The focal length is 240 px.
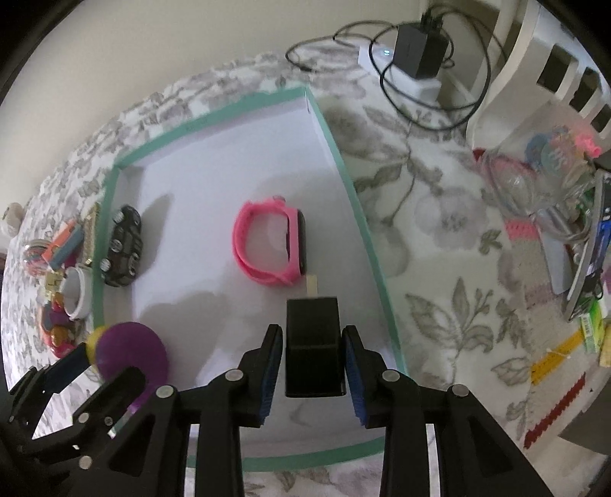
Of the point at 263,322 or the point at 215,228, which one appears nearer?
the point at 263,322

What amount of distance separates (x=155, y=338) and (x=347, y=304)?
0.14m

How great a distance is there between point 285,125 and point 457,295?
0.22 meters

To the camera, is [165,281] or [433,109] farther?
[433,109]

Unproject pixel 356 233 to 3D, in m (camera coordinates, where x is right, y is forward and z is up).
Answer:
(0.033, 0.166, 0.026)

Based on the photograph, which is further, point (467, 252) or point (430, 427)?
point (467, 252)

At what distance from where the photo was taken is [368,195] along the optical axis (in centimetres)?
17.7

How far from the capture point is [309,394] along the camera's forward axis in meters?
0.10

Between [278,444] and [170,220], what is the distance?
0.21 meters

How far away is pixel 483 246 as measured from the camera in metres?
0.16

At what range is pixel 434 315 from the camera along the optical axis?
150 mm

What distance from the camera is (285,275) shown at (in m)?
0.14

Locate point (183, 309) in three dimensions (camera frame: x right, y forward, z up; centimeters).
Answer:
(-9.9, 16.2, -3.2)

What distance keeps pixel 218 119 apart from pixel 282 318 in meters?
0.20

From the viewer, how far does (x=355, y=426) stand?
0.13 metres

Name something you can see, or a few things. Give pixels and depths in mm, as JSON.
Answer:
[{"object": "black plug charger", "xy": [313, 344], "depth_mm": 111}, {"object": "black toy car", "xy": [124, 245], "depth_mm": 154}, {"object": "pink wristband", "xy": [267, 249], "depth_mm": 169}]

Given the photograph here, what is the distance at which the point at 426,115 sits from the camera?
7.71 inches

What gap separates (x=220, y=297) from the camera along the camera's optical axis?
163 millimetres
